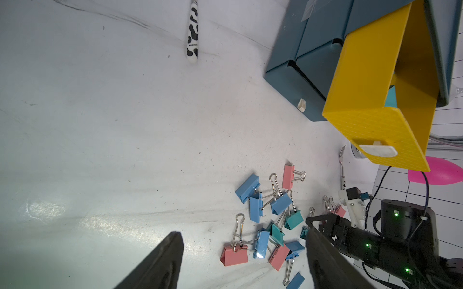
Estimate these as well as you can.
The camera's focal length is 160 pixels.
Looking through the camera, which side of the teal binder clip at x=295, y=219 does the cow-pattern handle not sit on, left or right?
right
If the cow-pattern handle and the teal binder clip at x=295, y=219 swapped places, on which side of the teal binder clip at x=295, y=219 would the cow-pattern handle then be in the image, left or right?
right
With only the camera's flash as light, would the teal binder clip at x=295, y=219 receive less flash light than the cow-pattern handle?
yes
Turn the image a quarter turn counterclockwise. Which of the teal binder clip at x=295, y=219 or the cow-pattern handle would then be further right?
the teal binder clip
